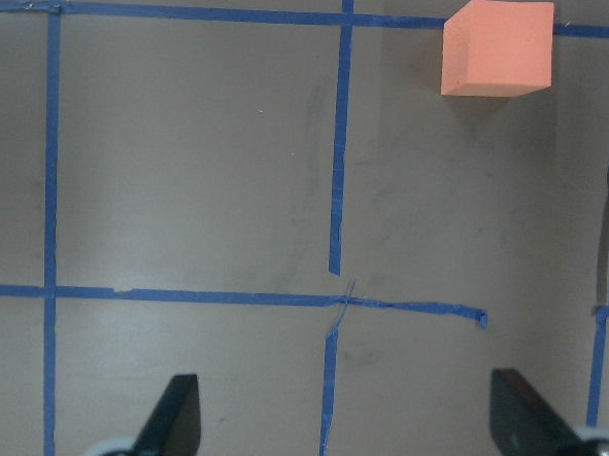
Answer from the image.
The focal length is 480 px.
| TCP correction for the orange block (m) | right by 0.124, up by 0.161 |
